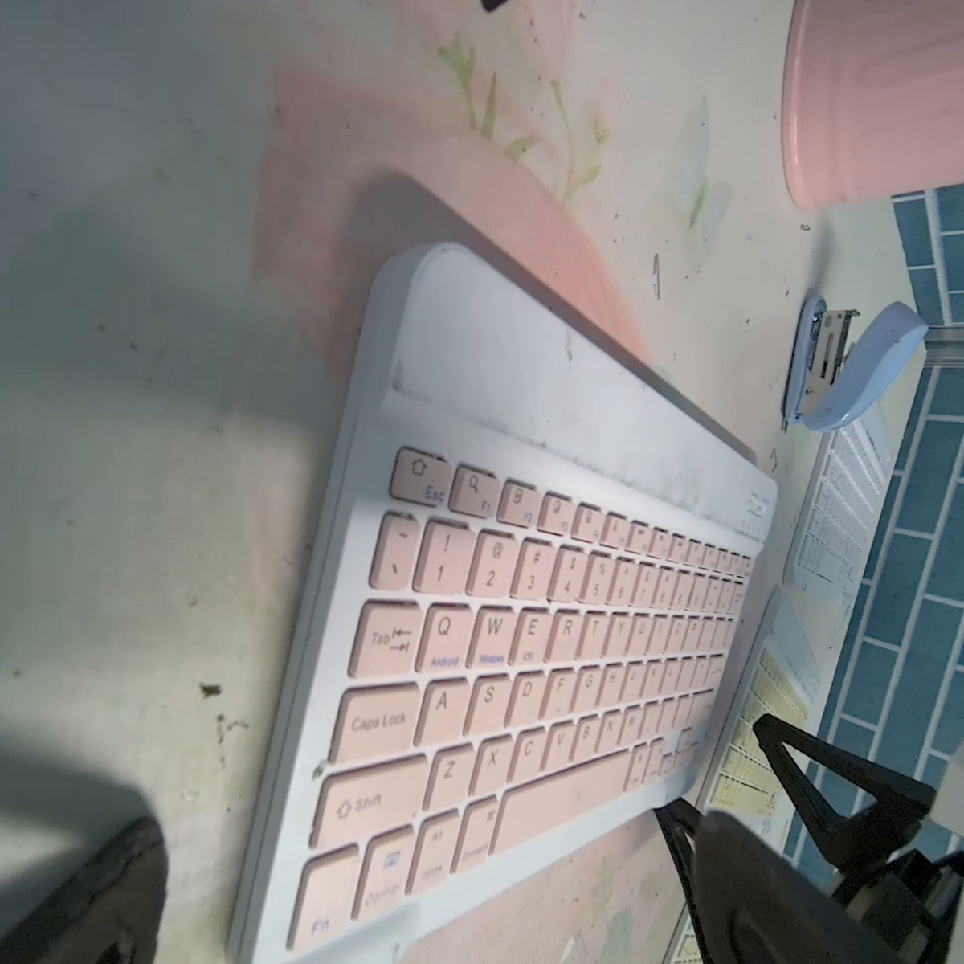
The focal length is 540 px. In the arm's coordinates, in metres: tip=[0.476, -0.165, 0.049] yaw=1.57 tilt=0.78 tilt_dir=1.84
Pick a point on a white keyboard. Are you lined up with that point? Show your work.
White keyboard: at (546, 524)
Spot straight below the gripper: (358, 755)
Gap right in the picture ≈ 0.059 m
Gap up in the picture ≈ 0.034 m
Picture right, in the arm's axes = (cos(yaw), sin(yaw)) = (cos(1.57), sin(1.57)) = (0.001, 1.000)
Picture up, in the arm's axes = (-sin(yaw), cos(yaw)) = (-1.000, 0.001)
Move = gap right · picture right + gap up · picture up = 0.059 · (0.001, 1.000) + 0.034 · (-1.000, 0.001) = (-0.034, 0.059) m
New position = tip + move = (0.476, -0.165) + (-0.034, 0.059) = (0.442, -0.106) m
Distance to move = √((-0.034)² + 0.059²) = 0.068 m
Lined up (within 0.02 m)? 0.068 ≥ 0.02, so no
